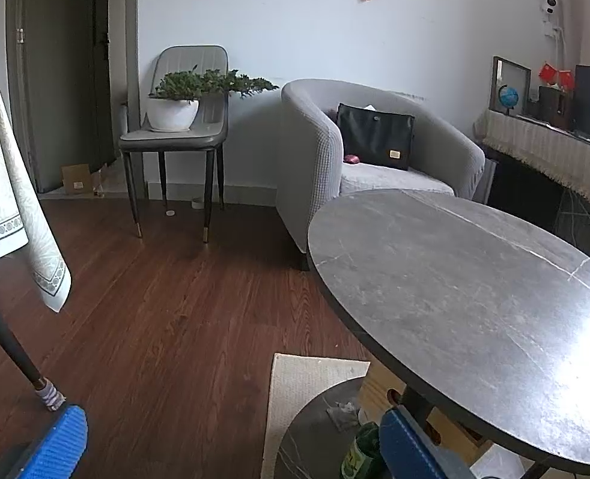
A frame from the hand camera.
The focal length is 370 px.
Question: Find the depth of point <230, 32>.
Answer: 1.56 meters

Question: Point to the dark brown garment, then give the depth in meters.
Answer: no dark brown garment in this image

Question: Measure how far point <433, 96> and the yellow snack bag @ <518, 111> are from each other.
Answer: can't see any yellow snack bag

